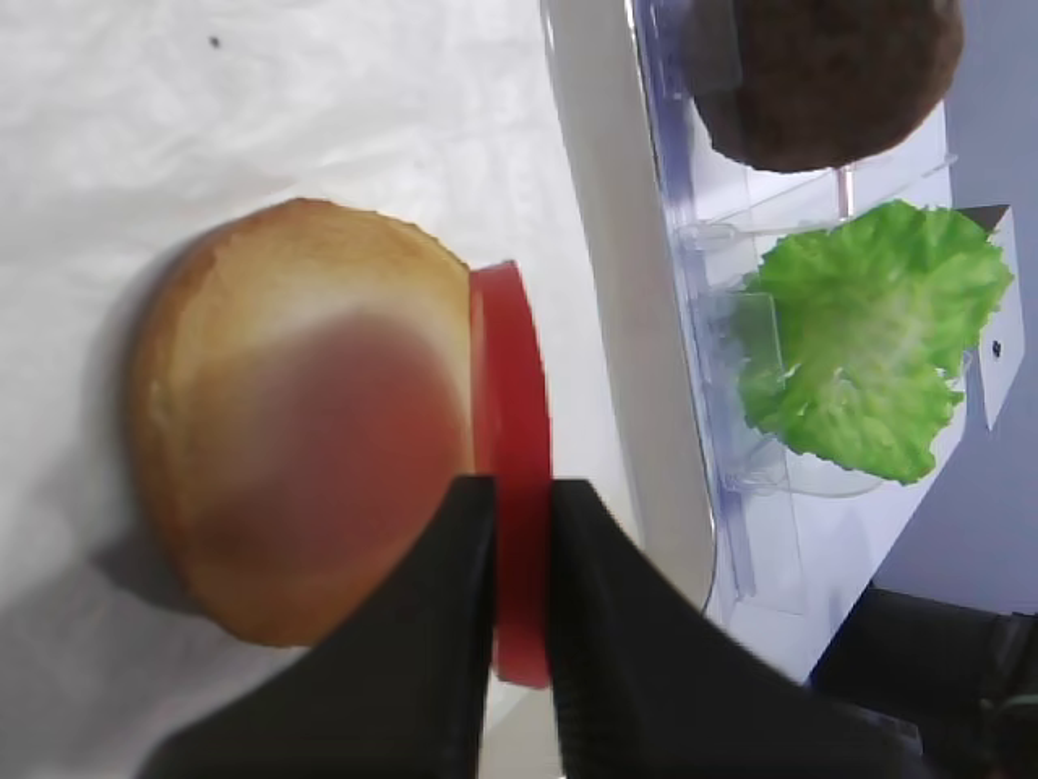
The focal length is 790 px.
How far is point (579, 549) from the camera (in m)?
0.093
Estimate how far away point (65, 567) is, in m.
0.149
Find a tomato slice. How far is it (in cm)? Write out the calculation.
Pixel: (511, 408)
Opposite edges: (504, 263), (523, 685)
Apparent size = √((523 − 504)² + (685 − 263)²) = 422 px
Actual size ≈ 6.1 cm
Depth = focal length × actual size / apparent size = 790 × 6.1 / 422 = 11.4 cm
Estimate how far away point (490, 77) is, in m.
0.225
